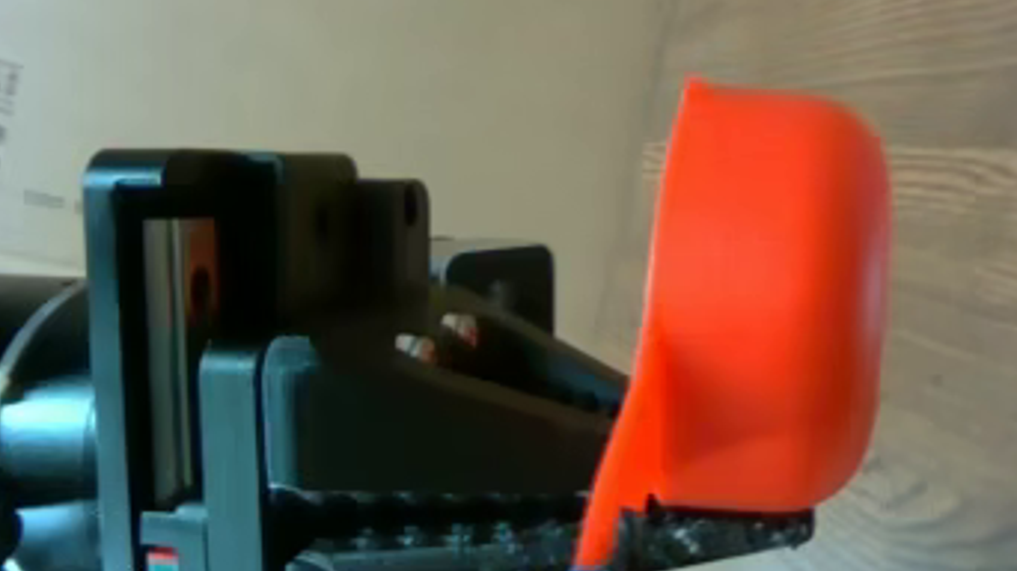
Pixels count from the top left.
<question>Whats the length of the orange scoop
Reply in plain English.</question>
<answer>The object referred to as the orange scoop is roughly 55 mm long.</answer>
